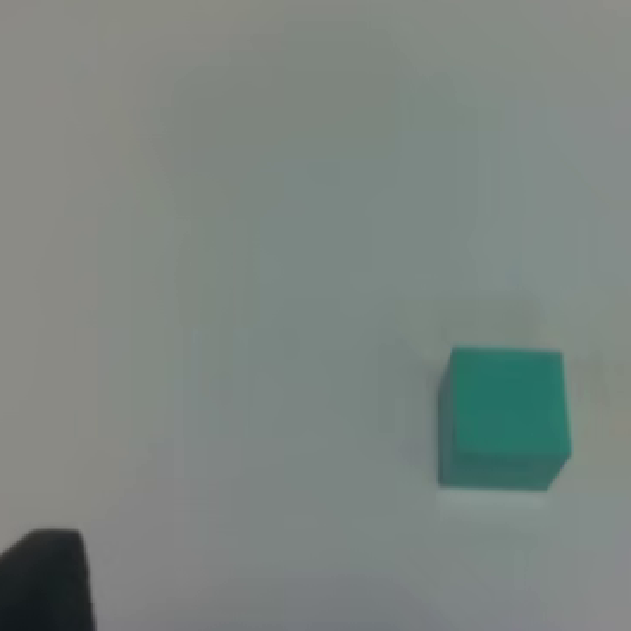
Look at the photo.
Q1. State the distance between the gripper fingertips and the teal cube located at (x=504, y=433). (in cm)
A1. The teal cube located at (x=504, y=433) lies roughly 23.3 cm from the fingertips.

